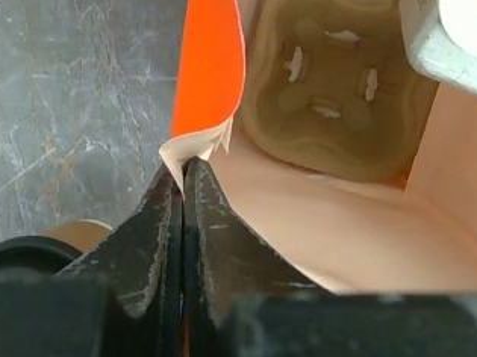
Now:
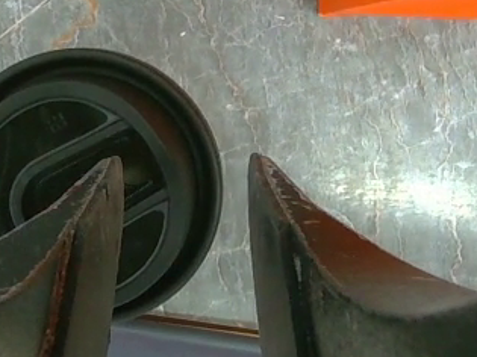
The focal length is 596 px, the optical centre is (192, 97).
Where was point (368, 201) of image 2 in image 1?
hidden
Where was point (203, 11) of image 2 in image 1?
[143, 174]
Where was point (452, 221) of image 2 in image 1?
hidden
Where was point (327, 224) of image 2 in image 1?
on the gripper
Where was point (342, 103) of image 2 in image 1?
hidden
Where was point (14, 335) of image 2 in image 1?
on the gripper
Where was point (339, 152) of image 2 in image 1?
hidden
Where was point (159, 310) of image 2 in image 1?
out of view
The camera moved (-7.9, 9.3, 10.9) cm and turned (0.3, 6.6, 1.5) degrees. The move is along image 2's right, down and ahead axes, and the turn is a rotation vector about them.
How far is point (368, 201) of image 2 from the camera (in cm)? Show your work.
In image 1: hidden, so can't triangulate
Estimated depth: about 27.4 cm
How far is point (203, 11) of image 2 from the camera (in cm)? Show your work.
In image 1: (143, 174)
Lens distortion: small
Without the rotation = (143, 174) rotated by (-0.3, -6.6, -1.5) degrees = (75, 181)
Disparity in y = 181 - 11 = 170 px
Pixels from centre = 181 - 97 = 84 px
Depth = (focal length * move down - pixels from centre * move ahead) / disparity = (596 * 9.3 - 84 * 10.9) / 170 = (5542.8 - 915.6) / 170 = 4627.2 / 170 = 27.2 cm
